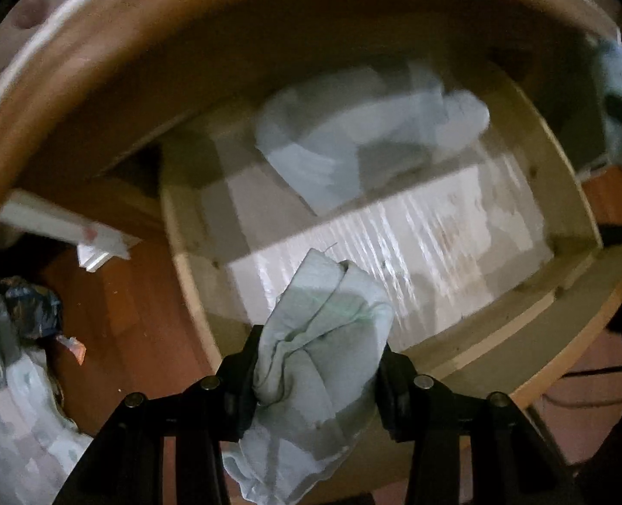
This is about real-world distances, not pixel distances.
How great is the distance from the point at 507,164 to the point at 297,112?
0.797 feet

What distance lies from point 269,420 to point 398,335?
0.174m

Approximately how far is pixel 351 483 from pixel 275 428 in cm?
6.0

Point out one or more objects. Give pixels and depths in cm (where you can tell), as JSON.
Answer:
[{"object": "pale garment", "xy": [362, 139], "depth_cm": 20.3}, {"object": "open wooden drawer", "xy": [578, 213]}]

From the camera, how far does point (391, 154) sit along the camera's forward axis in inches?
8.25

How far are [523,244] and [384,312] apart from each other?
240mm

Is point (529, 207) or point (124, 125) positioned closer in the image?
point (124, 125)

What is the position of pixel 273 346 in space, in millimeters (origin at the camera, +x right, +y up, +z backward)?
(-14, -36, -96)

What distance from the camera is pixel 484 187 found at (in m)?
0.238

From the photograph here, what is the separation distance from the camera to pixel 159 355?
19.69 inches

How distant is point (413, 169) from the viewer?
0.799 ft

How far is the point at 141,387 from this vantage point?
0.489 m

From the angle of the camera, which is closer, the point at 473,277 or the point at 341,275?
the point at 341,275

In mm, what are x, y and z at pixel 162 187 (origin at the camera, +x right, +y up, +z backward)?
(-127, 57, -198)

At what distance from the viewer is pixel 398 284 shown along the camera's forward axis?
23.1 cm

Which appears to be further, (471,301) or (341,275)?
(471,301)

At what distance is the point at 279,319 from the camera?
0.101 metres

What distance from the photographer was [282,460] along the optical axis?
72mm
